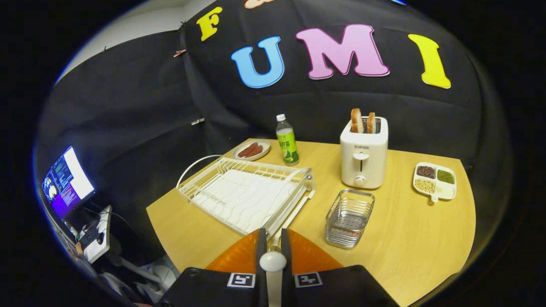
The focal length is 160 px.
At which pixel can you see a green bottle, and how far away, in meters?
[286,141], 0.548 meters

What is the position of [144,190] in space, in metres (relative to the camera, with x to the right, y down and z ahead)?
(-0.874, 0.268, 0.825)

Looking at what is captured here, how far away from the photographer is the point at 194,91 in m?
1.00

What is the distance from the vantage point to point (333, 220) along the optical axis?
0.879 feet

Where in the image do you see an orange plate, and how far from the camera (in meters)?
(238,255), 0.086 meters

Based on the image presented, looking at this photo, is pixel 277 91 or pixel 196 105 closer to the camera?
pixel 277 91

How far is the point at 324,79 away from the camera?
60.5cm

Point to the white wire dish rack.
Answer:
(246,193)

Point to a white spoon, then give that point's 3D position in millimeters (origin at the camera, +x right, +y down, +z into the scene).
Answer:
[272, 261], at (-1, 72, 76)

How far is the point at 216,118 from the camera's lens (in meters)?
1.08

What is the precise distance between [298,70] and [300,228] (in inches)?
27.46

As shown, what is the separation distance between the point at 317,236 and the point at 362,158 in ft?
0.73

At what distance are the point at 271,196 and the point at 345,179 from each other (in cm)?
21.5

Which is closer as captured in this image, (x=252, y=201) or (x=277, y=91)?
(x=252, y=201)

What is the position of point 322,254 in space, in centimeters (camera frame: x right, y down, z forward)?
(3.3, 7.8, 8.6)

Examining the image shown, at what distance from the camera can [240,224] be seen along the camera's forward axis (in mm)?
366

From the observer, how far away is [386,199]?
12.91 inches

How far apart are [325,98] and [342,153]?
384 mm

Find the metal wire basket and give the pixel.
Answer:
(350, 218)

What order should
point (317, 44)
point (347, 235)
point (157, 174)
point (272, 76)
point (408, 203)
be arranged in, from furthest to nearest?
point (157, 174), point (272, 76), point (317, 44), point (408, 203), point (347, 235)

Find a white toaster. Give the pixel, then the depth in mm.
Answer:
(364, 153), 336 mm

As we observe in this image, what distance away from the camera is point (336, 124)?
27.15 inches

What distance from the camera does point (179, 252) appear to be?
0.30 m
